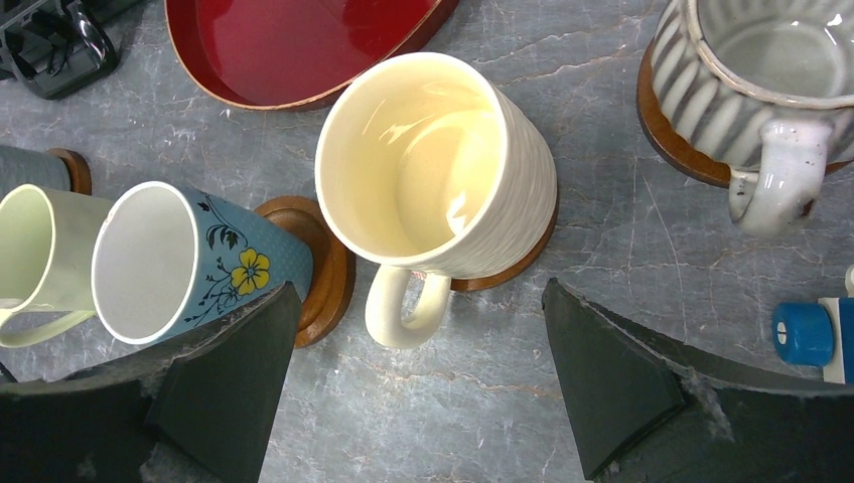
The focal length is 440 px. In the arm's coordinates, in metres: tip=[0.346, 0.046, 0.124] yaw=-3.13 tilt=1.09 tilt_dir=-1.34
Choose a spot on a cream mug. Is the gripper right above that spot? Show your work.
Cream mug: at (437, 178)
Spot straight below the gripper: (497, 301)
Gap right in the image ≈ -0.029 m
Gap up in the image ≈ 0.072 m
Image right, in the arm's axes = (cos(yaw), sin(yaw)) = (cos(-3.13), sin(-3.13)) = (-1.000, -0.012)
Image up, in the arm's axes = (-sin(yaw), cos(yaw)) = (0.012, -1.000)
Move = gap right × image right + gap up × image up = -0.029 × (-1.000, -0.012) + 0.072 × (0.012, -1.000) = (0.030, -0.072) m
New position = tip + move = (0.346, 0.046) + (0.030, -0.072) = (0.376, -0.026) m
Distance to move = √(0.030² + (-0.072)²) = 0.078 m
Lined up (within 0.02 m)? 0.078 ≥ 0.02, so no
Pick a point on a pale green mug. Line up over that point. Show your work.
Pale green mug: at (42, 230)
Spot straight below the gripper: (497, 301)
Gap right in the image ≈ -0.324 m
Gap up in the image ≈ 0.053 m
Image right, in the arm's axes = (cos(yaw), sin(yaw)) = (cos(-3.13), sin(-3.13)) = (-1.000, -0.012)
Image up, in the arm's axes = (-sin(yaw), cos(yaw)) = (0.012, -1.000)
Move = gap right × image right + gap up × image up = -0.324 × (-1.000, -0.012) + 0.053 × (0.012, -1.000) = (0.325, -0.049) m
New position = tip + move = (0.346, 0.046) + (0.325, -0.049) = (0.671, -0.003) m
Distance to move = √(0.325² + (-0.049)²) = 0.329 m
Already lined up (within 0.02 m)? 0.329 ≥ 0.02, so no
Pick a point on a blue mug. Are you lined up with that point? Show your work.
Blue mug: at (167, 264)
Spot straight below the gripper: (497, 301)
Gap right in the image ≈ -0.175 m
Gap up in the image ≈ 0.021 m
Image right, in the arm's axes = (cos(yaw), sin(yaw)) = (cos(-3.13), sin(-3.13)) = (-1.000, -0.012)
Image up, in the arm's axes = (-sin(yaw), cos(yaw)) = (0.012, -1.000)
Move = gap right × image right + gap up × image up = -0.175 × (-1.000, -0.012) + 0.021 × (0.012, -1.000) = (0.175, -0.019) m
New position = tip + move = (0.346, 0.046) + (0.175, -0.019) = (0.521, 0.027) m
Distance to move = √(0.175² + (-0.019)²) = 0.176 m
Lined up (within 0.02 m)? 0.176 ≥ 0.02, so no
